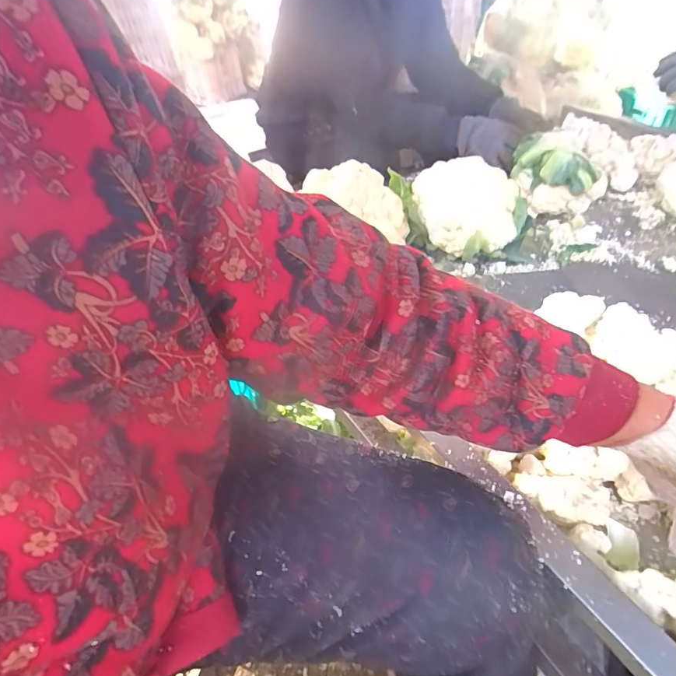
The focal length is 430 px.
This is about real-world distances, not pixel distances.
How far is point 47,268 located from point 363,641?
1.048 feet

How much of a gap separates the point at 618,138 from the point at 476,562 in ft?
4.002

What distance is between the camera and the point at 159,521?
0.660 feet

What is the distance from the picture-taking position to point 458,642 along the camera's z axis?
0.289 m

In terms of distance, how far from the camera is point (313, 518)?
330mm

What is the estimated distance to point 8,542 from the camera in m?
0.158

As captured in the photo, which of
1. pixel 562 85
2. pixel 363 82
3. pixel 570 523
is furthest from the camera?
pixel 562 85

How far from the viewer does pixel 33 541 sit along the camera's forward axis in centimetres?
16.2

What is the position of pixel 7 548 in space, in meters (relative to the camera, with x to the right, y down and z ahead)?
(-0.117, 0.075, 0.158)

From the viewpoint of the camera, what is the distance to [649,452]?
0.313 m

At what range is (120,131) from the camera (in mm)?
148

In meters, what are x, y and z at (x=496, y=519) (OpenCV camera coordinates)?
(0.115, 0.131, 0.302)

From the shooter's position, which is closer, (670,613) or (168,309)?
(168,309)

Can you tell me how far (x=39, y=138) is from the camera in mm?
136

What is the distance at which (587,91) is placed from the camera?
2.120 metres

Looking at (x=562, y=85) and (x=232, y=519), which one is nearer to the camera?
(x=232, y=519)

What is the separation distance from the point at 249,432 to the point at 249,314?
210 millimetres

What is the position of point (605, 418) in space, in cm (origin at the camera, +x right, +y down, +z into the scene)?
(19.9, 6.0, 30.9)

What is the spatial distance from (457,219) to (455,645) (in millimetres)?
626

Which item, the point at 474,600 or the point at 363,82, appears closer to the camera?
the point at 474,600

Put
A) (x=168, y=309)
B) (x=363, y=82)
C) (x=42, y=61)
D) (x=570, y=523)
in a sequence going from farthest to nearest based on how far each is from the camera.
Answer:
(x=363, y=82) → (x=570, y=523) → (x=168, y=309) → (x=42, y=61)

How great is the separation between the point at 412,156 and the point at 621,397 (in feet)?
3.336
